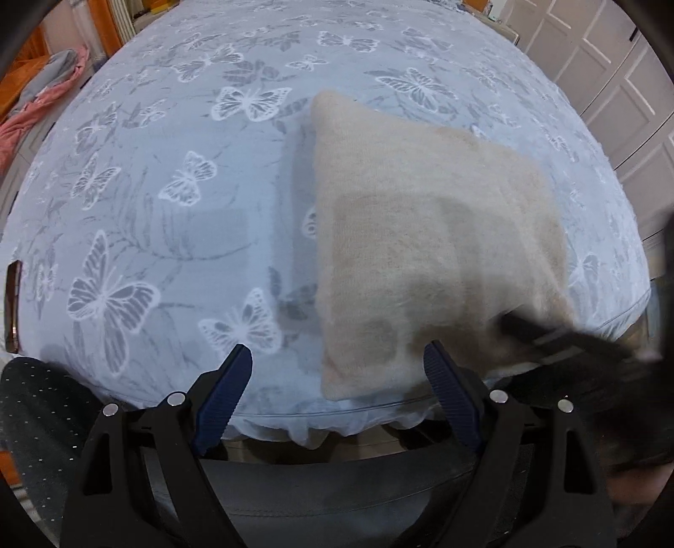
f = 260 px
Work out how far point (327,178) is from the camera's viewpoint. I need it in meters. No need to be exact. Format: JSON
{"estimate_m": 0.18}
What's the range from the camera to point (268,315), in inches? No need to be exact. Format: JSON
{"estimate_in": 9}
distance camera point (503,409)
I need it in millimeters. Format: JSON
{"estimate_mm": 62}
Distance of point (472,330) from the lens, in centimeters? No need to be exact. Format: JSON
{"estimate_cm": 15}
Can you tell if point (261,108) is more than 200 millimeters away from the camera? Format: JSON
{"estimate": true}
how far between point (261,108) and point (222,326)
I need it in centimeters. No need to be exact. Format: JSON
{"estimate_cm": 28}
